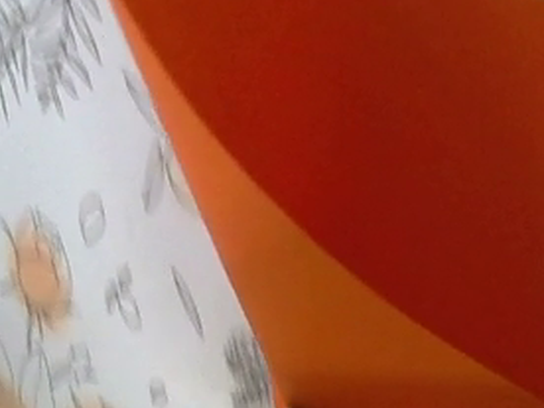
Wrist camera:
depth order the point at (12, 308) vs the point at (105, 286) - farther: point at (12, 308)
deeper object, the point at (40, 32) vs the point at (259, 239): point at (40, 32)
depth reading for the point at (162, 261) (cm): 11
depth at the point at (353, 387) (cm): 8
Distance (the point at (105, 286), the point at (259, 239)) (cm): 4
the point at (286, 22) range from camera (cm): 7
the point at (40, 32) ↔ the point at (12, 308) distance (cm): 6
